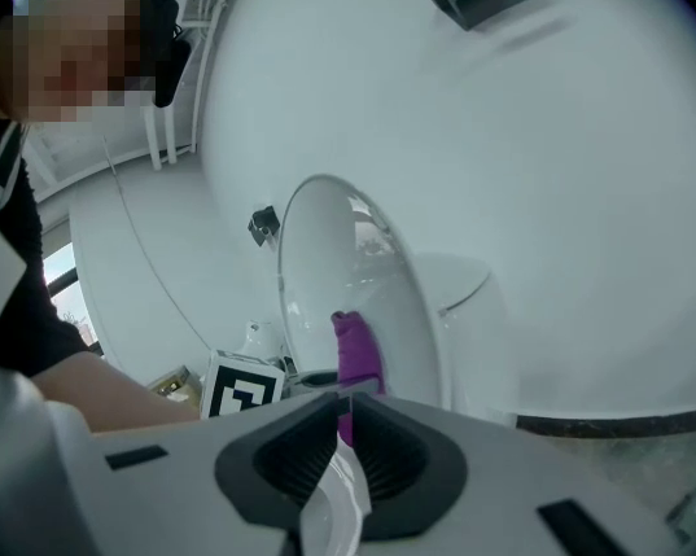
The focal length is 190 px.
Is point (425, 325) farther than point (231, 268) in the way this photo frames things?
No

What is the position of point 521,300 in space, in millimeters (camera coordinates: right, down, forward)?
(370, 38, 339)

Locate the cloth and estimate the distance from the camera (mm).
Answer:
(359, 350), 229 mm

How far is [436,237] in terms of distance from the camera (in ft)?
1.446

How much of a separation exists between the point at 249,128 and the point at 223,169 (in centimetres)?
61.3

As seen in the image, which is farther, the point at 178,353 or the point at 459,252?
the point at 178,353

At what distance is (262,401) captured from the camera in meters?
0.134

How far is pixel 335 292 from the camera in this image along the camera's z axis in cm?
29.6

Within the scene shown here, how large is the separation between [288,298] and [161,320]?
176.3 centimetres

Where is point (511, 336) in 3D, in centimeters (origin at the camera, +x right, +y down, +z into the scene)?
(36.5, 12.1, 35.3)

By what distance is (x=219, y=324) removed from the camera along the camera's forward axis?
1.550 m

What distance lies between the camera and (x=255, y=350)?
1.098 meters

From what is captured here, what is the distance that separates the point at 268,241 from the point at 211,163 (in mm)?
1212

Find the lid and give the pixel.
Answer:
[375,279]

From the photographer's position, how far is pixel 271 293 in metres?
1.366

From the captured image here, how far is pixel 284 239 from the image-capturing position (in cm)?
36.1

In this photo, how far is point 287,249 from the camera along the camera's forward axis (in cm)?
36.3

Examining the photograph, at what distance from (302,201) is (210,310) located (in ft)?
5.762

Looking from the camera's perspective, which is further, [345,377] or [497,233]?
[497,233]
